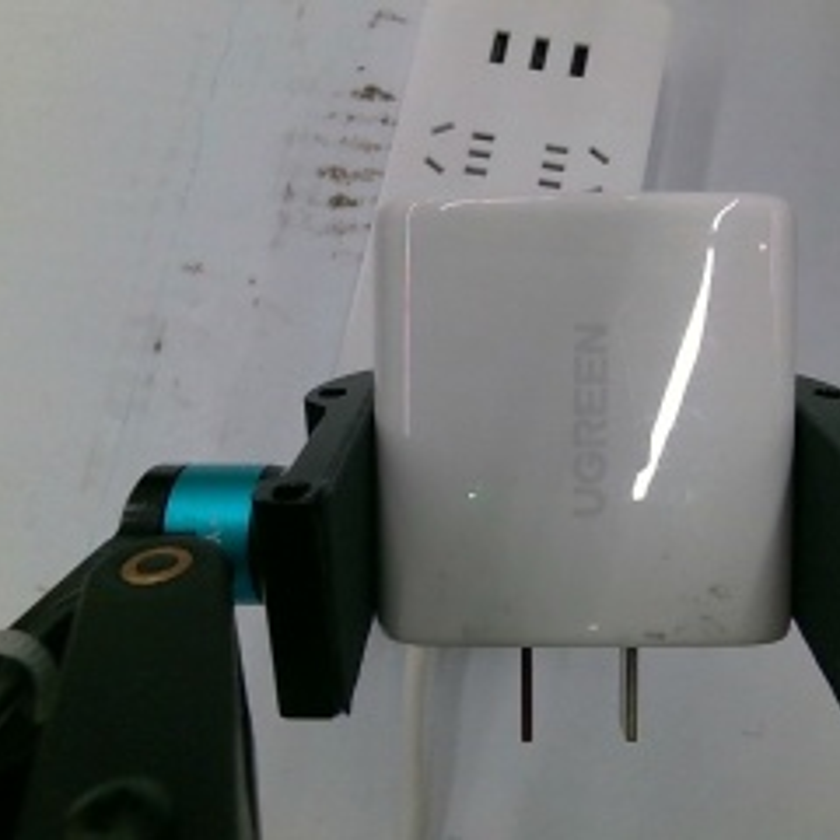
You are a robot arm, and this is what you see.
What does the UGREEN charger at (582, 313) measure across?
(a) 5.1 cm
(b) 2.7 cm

a

